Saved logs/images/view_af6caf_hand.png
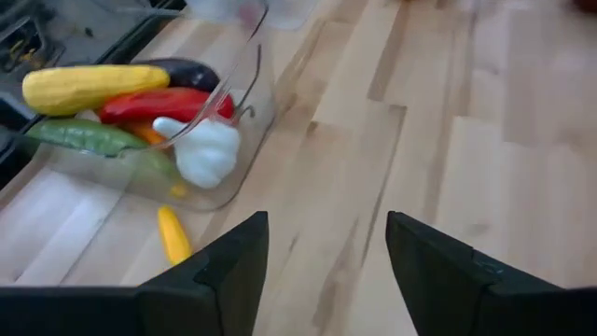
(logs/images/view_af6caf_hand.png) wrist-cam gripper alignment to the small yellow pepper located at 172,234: 117 mm left / 78 mm down
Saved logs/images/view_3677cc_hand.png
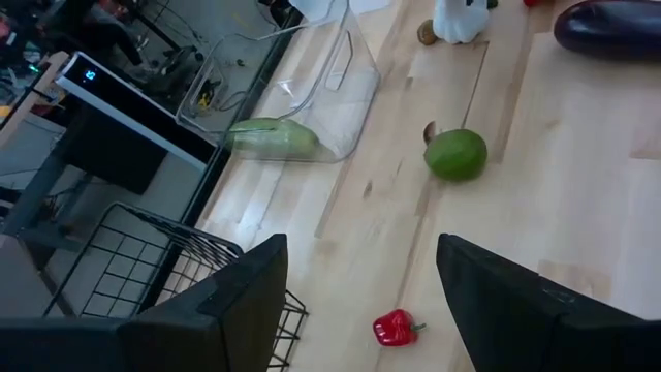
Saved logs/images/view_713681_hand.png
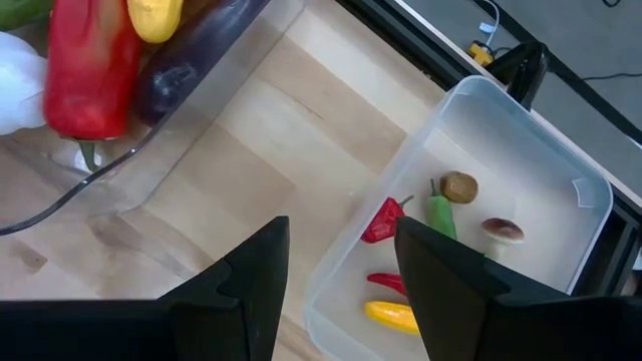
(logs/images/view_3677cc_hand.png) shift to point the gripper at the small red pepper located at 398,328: 41 mm right / 139 mm down
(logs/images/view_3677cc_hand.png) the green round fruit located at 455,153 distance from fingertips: 209 mm
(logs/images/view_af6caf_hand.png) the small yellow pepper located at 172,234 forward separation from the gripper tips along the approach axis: 118 mm
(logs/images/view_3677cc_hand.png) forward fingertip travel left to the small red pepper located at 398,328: 115 mm
